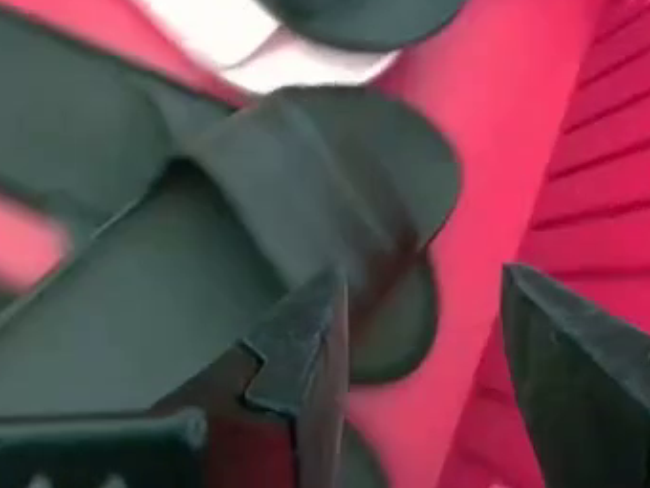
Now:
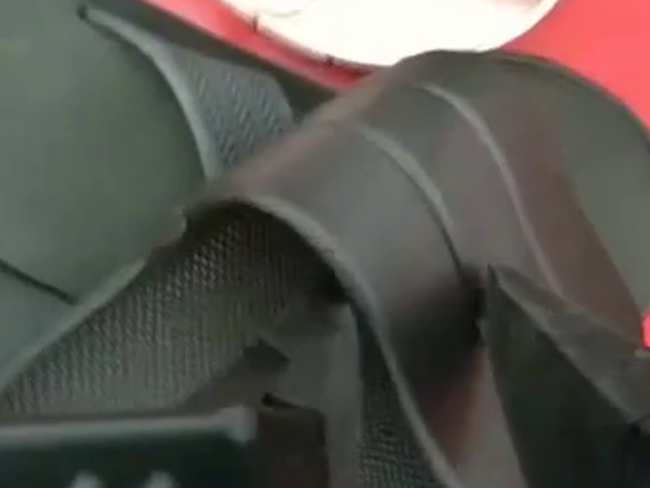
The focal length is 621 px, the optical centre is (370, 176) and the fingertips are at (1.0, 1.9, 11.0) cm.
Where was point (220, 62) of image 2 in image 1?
[191, 97]
